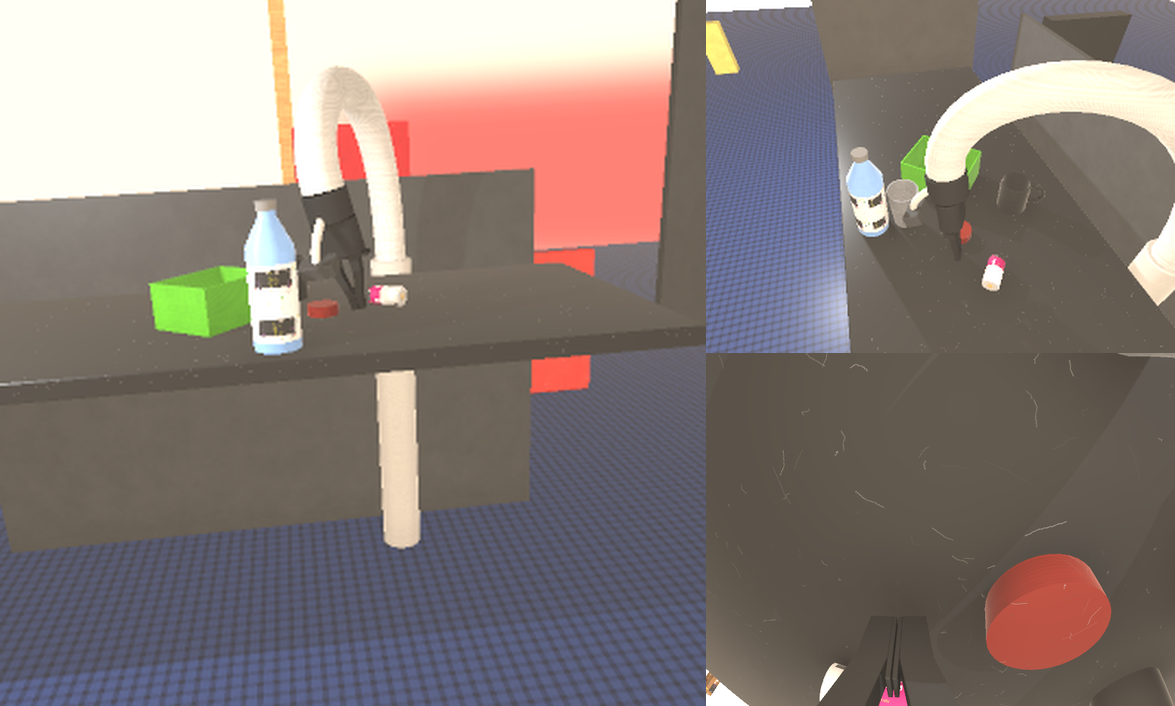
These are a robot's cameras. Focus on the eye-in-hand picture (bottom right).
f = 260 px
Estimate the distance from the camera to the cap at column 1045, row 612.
Close to 0.085 m.
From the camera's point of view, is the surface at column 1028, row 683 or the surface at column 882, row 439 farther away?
The surface at column 1028, row 683 is further away.
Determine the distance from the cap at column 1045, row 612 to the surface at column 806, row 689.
Best guess: 0.229 m.
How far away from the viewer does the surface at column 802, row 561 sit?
The camera is 0.109 m from the surface at column 802, row 561.
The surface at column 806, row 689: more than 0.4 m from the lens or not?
no
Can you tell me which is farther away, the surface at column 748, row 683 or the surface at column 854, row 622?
The surface at column 748, row 683, by depth.
